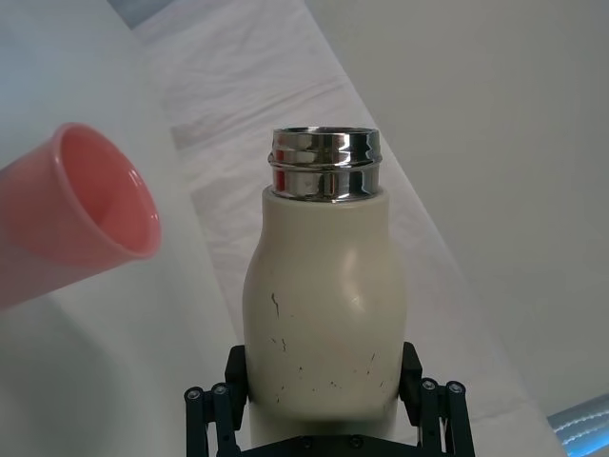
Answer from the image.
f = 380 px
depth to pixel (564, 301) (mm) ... 685
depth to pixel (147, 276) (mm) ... 330
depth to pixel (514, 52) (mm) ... 777
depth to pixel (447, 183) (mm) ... 814
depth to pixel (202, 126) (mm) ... 657
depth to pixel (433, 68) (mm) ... 847
